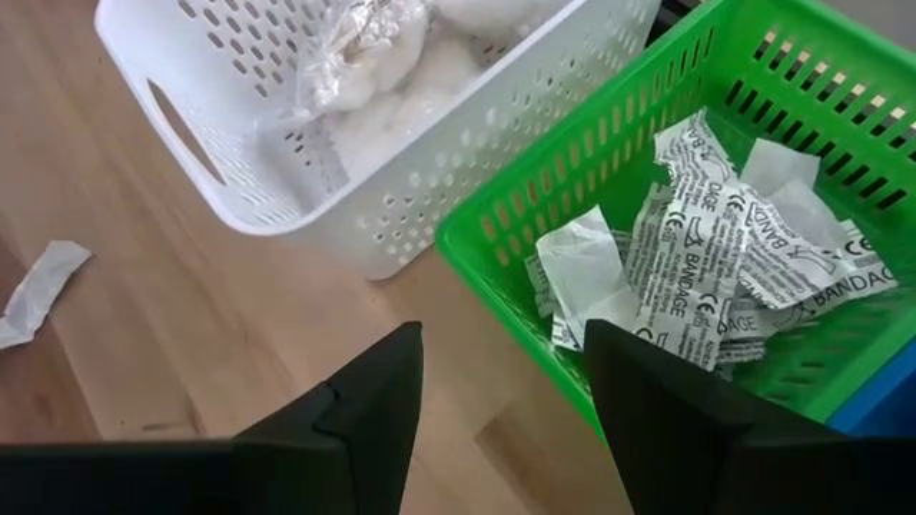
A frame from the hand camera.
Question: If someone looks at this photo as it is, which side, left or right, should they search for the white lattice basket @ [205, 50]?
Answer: left

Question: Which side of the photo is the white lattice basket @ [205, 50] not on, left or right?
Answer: right

